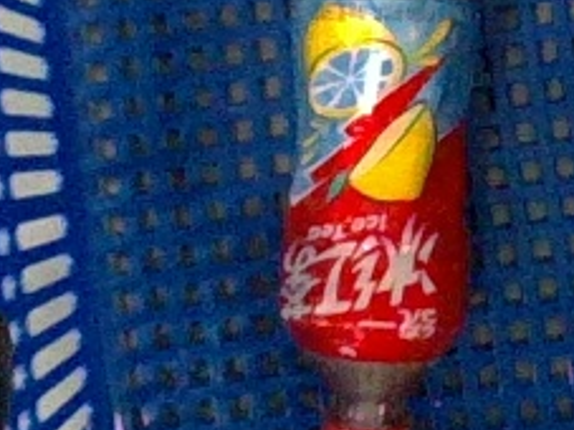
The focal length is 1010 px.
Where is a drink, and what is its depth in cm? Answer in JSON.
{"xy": [372, 264], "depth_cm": 32.2}
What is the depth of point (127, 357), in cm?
37.9
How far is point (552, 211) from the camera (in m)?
0.374
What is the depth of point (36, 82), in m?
0.357
